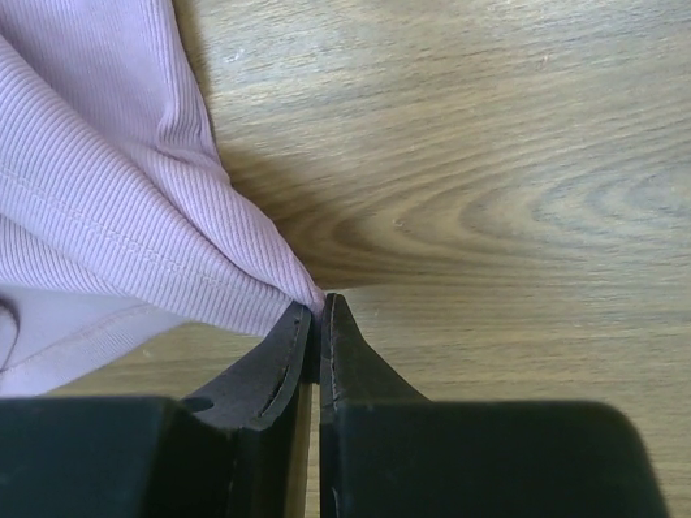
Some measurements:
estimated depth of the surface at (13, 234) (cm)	15.8
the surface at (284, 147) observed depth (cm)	16.2
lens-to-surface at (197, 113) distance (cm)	15.9
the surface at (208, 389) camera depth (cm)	8.3
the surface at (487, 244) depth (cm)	16.0
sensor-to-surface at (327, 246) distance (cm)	17.1
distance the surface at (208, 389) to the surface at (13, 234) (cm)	11.5
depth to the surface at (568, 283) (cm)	15.9
